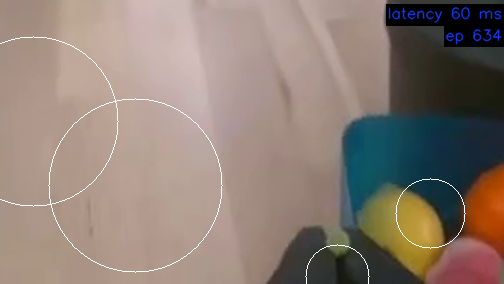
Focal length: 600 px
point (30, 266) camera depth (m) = 0.30
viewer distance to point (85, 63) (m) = 0.41
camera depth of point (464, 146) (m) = 0.29
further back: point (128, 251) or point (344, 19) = point (344, 19)
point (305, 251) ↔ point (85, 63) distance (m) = 0.35
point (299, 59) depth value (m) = 0.42
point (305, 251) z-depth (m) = 0.09
